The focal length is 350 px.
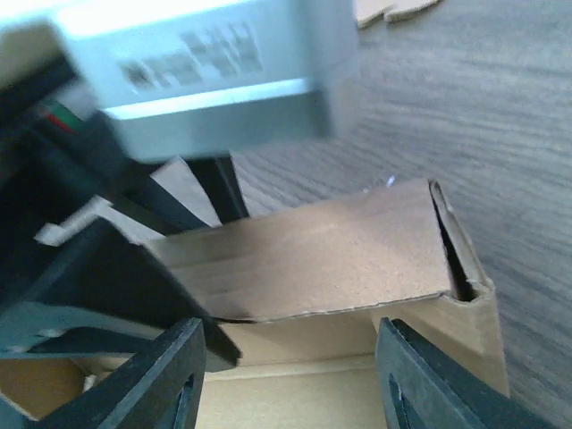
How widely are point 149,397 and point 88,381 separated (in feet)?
0.499

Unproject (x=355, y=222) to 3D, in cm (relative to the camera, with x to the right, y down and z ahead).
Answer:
(2.5, 0.3, 12.2)

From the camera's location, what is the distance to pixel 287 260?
0.397 feet

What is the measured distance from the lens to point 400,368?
80mm

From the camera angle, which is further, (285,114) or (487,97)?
(487,97)

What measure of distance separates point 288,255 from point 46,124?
79 millimetres

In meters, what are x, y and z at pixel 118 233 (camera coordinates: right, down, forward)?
(-0.037, 0.004, 0.077)

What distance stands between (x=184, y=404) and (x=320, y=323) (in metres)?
0.048

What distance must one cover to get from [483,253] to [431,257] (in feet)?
0.339

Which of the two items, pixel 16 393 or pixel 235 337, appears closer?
pixel 235 337

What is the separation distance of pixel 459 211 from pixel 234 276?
149 millimetres

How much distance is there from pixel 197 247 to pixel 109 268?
0.218 feet

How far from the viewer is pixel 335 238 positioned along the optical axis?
0.397 ft

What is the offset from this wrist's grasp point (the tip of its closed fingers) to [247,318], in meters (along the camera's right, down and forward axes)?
(-0.013, -0.002, 0.015)

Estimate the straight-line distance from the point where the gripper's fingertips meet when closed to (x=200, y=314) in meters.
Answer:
0.028

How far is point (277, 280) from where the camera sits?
0.115 meters

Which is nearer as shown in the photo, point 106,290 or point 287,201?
point 106,290

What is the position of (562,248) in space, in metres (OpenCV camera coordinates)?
(0.137, 0.017, 0.170)

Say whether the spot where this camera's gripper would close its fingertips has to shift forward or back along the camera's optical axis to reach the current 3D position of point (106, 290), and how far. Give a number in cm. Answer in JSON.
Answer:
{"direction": "back", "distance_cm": 2.2}

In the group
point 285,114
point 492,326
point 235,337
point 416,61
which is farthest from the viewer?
point 416,61

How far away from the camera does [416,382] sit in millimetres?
72

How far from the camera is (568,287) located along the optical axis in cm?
15.8

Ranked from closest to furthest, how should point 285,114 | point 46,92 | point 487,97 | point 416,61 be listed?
point 285,114
point 46,92
point 487,97
point 416,61

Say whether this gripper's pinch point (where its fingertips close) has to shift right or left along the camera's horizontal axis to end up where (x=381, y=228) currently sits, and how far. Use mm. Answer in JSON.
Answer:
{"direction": "right", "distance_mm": 31}

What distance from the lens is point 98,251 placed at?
0.238 feet

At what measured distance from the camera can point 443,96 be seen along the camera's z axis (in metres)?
0.281

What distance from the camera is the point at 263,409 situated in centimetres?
15.9
